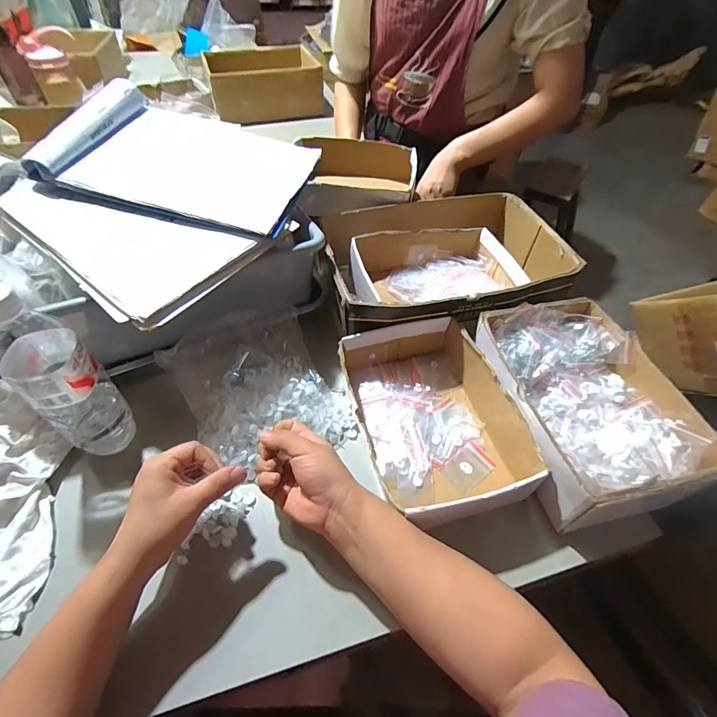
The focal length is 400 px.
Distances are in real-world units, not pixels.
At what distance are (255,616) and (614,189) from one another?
2.77 m

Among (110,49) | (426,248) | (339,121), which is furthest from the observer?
(110,49)

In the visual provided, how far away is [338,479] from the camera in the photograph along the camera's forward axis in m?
0.37

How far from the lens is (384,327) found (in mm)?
534

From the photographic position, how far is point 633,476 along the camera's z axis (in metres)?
0.41

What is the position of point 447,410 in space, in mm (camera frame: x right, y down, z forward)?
(116, 67, 522)

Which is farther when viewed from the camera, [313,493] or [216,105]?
[216,105]

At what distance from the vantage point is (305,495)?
38.1cm

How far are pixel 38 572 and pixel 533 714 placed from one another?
0.45 metres

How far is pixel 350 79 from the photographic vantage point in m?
0.88

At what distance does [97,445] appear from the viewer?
0.48 m

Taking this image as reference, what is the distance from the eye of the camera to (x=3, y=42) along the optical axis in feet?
2.94

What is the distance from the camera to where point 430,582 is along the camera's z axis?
1.091 feet

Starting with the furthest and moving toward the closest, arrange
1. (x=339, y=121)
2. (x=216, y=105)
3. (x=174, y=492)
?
(x=216, y=105) → (x=339, y=121) → (x=174, y=492)

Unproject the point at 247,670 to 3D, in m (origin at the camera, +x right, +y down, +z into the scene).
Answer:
(-0.098, 0.276, 0.352)

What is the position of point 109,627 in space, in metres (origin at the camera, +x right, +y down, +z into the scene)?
(-0.194, 0.210, 0.311)

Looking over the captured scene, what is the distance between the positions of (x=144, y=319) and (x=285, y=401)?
0.600 ft

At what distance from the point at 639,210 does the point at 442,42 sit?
1922 millimetres

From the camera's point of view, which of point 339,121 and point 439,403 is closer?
point 439,403

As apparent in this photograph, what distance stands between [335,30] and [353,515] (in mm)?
934

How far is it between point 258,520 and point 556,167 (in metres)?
1.75

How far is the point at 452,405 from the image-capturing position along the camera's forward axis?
20.79 inches

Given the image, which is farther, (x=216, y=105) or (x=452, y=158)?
(x=216, y=105)
